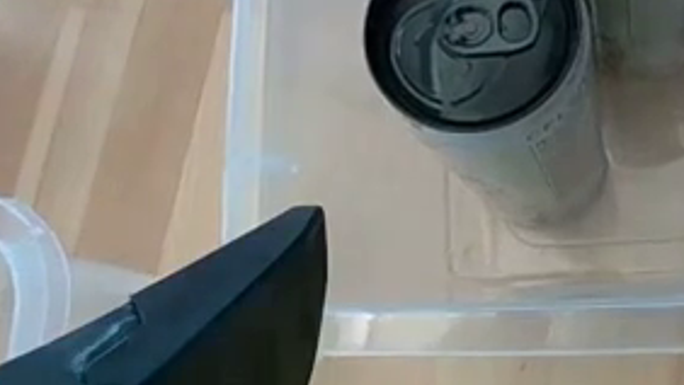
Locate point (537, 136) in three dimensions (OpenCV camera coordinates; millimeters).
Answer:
(50, -14, 194)

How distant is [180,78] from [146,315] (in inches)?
13.68

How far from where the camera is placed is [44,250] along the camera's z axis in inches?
9.36

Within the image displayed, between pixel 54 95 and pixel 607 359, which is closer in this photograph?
pixel 607 359

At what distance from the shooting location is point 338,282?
364 mm

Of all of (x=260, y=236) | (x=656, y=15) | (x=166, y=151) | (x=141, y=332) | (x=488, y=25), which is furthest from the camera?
(x=166, y=151)

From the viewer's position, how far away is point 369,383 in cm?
35.2

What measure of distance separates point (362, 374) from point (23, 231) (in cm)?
16.6

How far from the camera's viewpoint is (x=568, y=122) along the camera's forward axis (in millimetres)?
201

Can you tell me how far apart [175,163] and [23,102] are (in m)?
0.101

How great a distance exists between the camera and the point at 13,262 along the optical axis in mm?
239

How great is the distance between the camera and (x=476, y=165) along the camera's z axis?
0.208m

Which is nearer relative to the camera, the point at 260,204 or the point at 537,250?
the point at 260,204

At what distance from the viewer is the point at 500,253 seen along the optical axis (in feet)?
1.120

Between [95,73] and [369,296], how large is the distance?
0.630 ft

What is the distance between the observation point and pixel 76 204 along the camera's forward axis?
41.8 cm

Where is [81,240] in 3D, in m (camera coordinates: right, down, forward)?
(-0.127, 0.023, 0.412)
